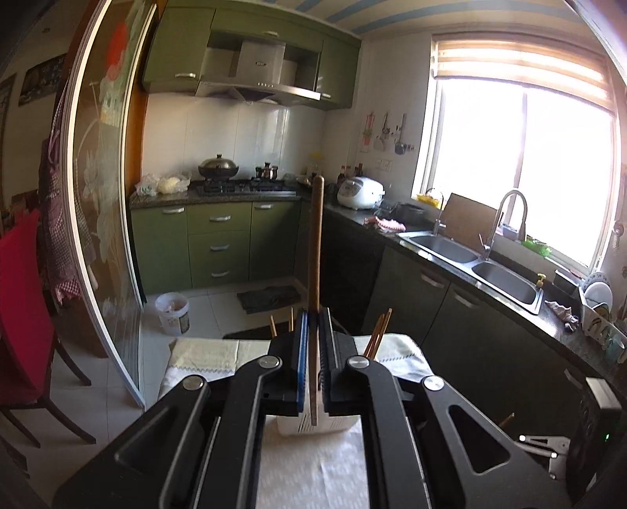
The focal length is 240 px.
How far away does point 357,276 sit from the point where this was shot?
138.9 centimeters

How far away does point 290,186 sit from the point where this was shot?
203.9 centimeters

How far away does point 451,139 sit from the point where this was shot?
135.9 centimeters

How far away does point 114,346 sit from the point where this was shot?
67.6 centimeters

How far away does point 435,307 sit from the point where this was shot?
94.6 centimeters

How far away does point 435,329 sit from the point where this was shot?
94.8 centimeters

